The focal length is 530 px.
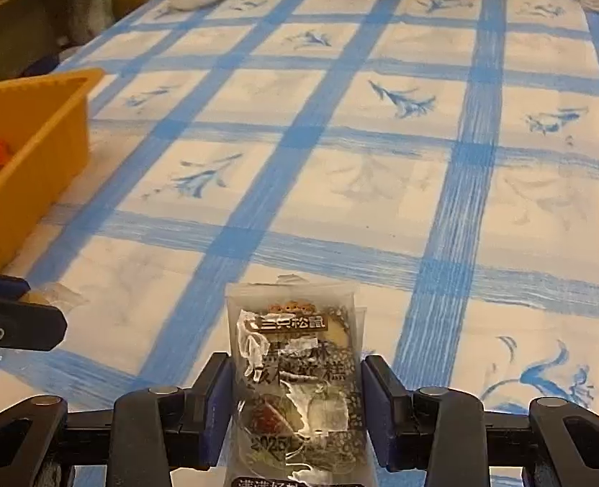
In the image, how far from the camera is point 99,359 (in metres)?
0.268

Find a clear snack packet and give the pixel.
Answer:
(295, 387)

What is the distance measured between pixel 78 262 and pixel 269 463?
244 millimetres

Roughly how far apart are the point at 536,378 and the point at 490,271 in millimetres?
67

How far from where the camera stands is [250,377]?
13.8 cm

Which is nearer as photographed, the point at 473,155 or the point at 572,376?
the point at 572,376

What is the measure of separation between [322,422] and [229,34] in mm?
512

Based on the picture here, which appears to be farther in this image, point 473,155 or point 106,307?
point 473,155

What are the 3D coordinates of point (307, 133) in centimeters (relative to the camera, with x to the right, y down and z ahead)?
(0.6, -8.0, 38.8)

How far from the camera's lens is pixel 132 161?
40.0 centimetres

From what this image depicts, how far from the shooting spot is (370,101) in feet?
1.333

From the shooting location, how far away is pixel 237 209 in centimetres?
33.8

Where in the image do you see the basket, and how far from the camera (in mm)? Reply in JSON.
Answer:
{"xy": [38, 166], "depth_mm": 339}

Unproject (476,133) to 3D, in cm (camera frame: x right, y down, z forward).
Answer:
(12.4, -7.6, 35.8)

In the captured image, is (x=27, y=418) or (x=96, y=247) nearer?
(x=27, y=418)

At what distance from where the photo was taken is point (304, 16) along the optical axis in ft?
1.836

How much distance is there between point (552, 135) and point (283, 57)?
0.260 m

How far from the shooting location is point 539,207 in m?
0.297

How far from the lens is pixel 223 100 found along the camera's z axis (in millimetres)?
444
